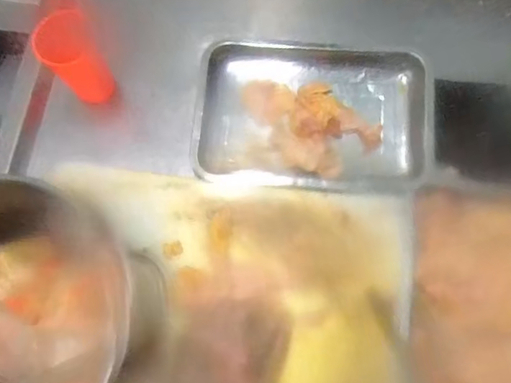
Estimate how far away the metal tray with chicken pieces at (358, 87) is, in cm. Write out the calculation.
Edges: (195, 107), (430, 123)
Real size ≈ 30.9 cm
Size in pixels = √((430 - 195)² + (123 - 107)²) = 236 px
Focal length ≈ 490 px
Depth = focal length · real size / size in pixels = 490 · 30.9 / 236 = 64.2 cm
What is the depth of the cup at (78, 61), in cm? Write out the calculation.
Edges: (52, 11), (97, 103)
Real size ≈ 12.8 cm
Size in pixels = √((97 - 52)² + (103 - 11)²) = 102 px
Depth = focal length · real size / size in pixels = 490 · 12.8 / 102 = 61.5 cm
